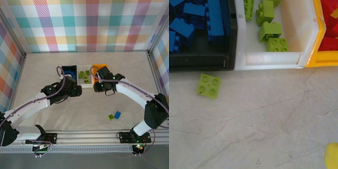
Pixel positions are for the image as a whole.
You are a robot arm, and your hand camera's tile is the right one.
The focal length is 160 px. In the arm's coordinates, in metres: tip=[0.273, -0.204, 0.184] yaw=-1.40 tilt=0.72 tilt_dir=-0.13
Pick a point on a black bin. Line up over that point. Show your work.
Black bin: at (188, 62)
Going straight down, the gripper lands at: (217, 137)
Offset right in the image ≈ -0.046 m
Offset up in the image ≈ 0.104 m
Image right, in the arm's axes = (cos(yaw), sin(yaw)) = (cos(-1.40), sin(-1.40)) = (0.170, -0.985)
Image up, in the arm's axes = (-sin(yaw), cos(yaw)) = (0.985, 0.170)
Move = offset right × image right + offset up × image up = -0.046 × (0.170, -0.985) + 0.104 × (0.985, 0.170) = (0.095, 0.063) m
Target = tip + move = (0.273, -0.204) + (0.095, 0.063) = (0.368, -0.141) m
Length of the move = √(0.095² + 0.063²) = 0.114 m
Lined up before the move (within 0.02 m)? 0.114 ≥ 0.02, so no
